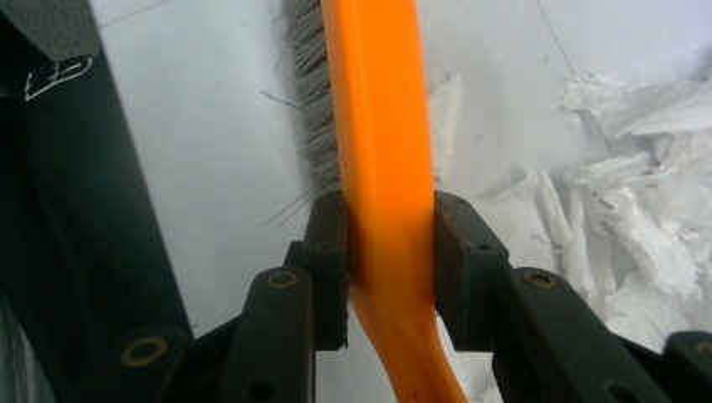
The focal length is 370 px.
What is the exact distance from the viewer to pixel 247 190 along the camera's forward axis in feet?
0.533

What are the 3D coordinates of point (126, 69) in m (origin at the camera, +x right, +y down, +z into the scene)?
(-0.107, -0.062, 0.170)

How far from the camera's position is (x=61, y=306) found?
0.547 ft

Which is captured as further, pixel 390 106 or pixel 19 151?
pixel 19 151

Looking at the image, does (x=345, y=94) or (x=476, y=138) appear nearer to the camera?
(x=345, y=94)

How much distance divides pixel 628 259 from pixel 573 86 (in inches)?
3.11

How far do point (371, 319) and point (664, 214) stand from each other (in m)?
0.145

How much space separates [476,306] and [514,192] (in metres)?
0.097

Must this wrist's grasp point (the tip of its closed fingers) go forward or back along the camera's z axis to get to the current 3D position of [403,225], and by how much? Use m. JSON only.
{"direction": "back", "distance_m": 0.022}

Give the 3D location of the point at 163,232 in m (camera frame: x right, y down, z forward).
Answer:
(-0.085, 0.014, 0.162)

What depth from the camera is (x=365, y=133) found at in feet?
0.287

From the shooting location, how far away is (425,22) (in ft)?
0.557

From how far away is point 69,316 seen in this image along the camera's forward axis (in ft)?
0.546

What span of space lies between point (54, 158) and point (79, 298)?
6.6cm

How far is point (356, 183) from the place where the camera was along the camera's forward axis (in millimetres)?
90

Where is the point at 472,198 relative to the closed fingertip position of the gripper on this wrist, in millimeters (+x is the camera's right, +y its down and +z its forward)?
(42, -7, 47)

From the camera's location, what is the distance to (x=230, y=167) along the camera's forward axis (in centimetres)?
16.4

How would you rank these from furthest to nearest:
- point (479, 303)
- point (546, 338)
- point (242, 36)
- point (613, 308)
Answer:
point (242, 36) → point (613, 308) → point (479, 303) → point (546, 338)

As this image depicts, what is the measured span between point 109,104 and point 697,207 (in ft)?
0.879

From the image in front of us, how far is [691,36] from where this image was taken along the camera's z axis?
164mm

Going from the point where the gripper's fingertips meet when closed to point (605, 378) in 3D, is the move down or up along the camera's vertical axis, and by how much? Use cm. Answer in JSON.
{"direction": "down", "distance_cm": 1.7}

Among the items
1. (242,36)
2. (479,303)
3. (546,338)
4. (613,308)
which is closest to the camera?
(546,338)

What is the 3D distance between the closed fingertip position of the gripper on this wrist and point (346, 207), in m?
0.020

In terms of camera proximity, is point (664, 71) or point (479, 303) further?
point (664, 71)

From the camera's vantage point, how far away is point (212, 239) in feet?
0.528

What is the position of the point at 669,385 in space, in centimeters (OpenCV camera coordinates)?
(4.9, 2.9, 5.7)

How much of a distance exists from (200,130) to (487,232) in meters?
0.137
